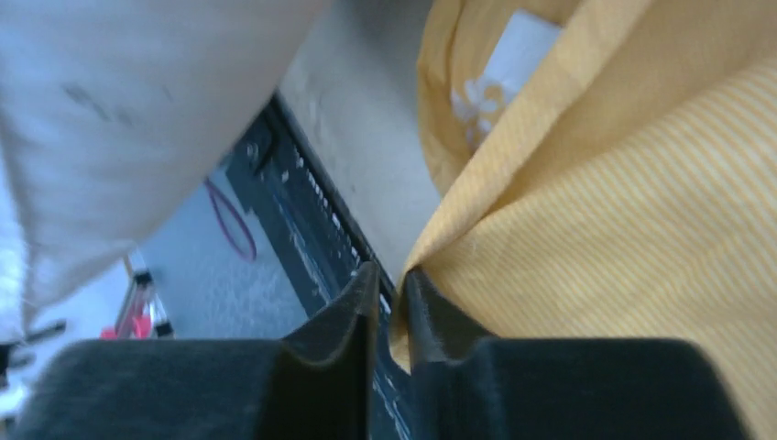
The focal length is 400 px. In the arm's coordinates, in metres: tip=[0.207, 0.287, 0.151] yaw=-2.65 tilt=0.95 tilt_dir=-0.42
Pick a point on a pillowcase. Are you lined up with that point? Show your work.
Pillowcase: at (622, 182)
Going straight down, the gripper lands at: (540, 217)
Error right in the image ≈ 0.059 m
Error up in the image ≈ 0.030 m
Image right, in the arm's axes = (cos(yaw), sin(yaw)) = (cos(-2.65), sin(-2.65)) = (-0.882, -0.472)
Image up, in the arm's axes = (-sin(yaw), cos(yaw)) = (0.472, -0.882)
Move = error right × image right + error up × image up = 0.059 × (-0.882, -0.472) + 0.030 × (0.472, -0.882) = (-0.038, -0.054) m
Goal = tip + move = (0.207, 0.287) + (-0.038, -0.054) = (0.169, 0.233) m
Length of the move = √((-0.038)² + (-0.054)²) = 0.066 m
Lined up (within 0.02 m)? 0.066 ≥ 0.02, so no
